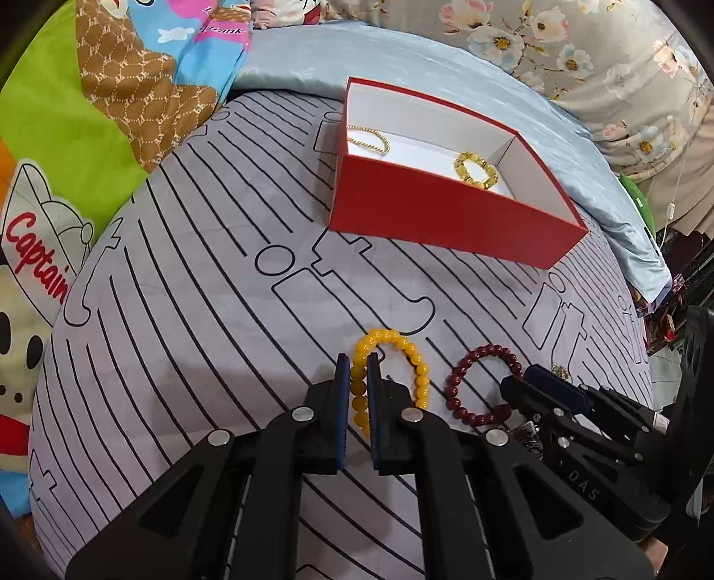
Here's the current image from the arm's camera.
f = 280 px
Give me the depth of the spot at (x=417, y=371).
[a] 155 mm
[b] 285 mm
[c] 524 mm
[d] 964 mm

a

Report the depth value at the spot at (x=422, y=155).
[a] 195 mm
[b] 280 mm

b

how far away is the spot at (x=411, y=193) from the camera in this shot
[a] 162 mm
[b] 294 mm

a

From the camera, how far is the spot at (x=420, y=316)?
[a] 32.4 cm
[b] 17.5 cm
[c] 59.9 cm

b

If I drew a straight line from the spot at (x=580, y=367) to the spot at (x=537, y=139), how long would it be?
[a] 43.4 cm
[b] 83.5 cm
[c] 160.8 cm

a

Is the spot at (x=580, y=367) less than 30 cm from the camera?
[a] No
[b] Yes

b

